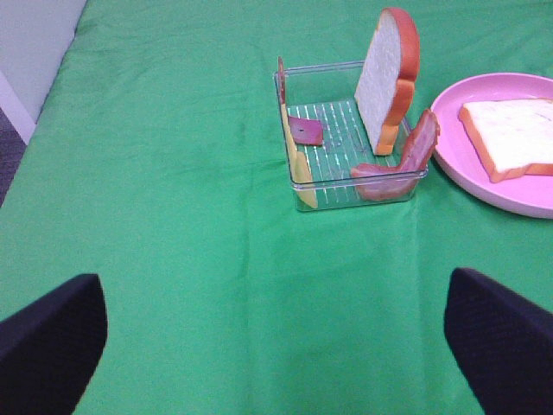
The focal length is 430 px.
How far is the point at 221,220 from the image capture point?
443 millimetres

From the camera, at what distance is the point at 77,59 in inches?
25.38

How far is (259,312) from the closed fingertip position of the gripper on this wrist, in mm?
270

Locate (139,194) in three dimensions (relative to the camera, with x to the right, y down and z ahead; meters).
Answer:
(-0.149, 0.006, 0.472)

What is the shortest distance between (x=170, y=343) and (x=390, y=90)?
316 millimetres

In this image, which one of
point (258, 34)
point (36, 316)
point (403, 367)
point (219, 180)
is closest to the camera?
point (36, 316)

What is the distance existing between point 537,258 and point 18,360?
17.03 inches

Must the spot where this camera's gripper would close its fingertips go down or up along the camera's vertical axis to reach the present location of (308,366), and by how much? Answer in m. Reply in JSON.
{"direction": "down", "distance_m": 0.113}

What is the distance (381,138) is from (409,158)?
4.6 centimetres

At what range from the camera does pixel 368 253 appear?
410 mm

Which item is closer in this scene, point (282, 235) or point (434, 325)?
point (434, 325)

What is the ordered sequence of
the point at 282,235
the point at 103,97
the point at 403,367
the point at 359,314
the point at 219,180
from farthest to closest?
the point at 103,97 → the point at 219,180 → the point at 282,235 → the point at 359,314 → the point at 403,367

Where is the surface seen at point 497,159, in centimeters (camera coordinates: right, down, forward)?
(23.2, -3.0, 44.8)

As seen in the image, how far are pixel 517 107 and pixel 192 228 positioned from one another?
0.388 metres

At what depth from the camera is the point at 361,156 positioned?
48.9 centimetres

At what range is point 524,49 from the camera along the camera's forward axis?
610mm

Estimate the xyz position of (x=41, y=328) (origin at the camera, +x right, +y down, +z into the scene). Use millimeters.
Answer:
(-49, 29, 90)

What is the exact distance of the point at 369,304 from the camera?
37.9 centimetres

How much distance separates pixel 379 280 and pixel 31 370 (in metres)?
0.342

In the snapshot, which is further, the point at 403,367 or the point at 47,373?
the point at 403,367

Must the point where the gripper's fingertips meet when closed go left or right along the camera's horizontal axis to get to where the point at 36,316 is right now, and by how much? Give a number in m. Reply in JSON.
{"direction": "left", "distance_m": 0.051}

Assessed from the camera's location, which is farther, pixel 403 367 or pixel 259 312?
pixel 259 312

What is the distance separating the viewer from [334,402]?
0.330 m

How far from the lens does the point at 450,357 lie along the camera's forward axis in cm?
34.7

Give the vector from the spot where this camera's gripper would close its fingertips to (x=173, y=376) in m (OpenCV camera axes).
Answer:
(-0.082, 0.121, 0.228)

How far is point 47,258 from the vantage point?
1.390 feet

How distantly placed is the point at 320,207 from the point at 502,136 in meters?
0.213
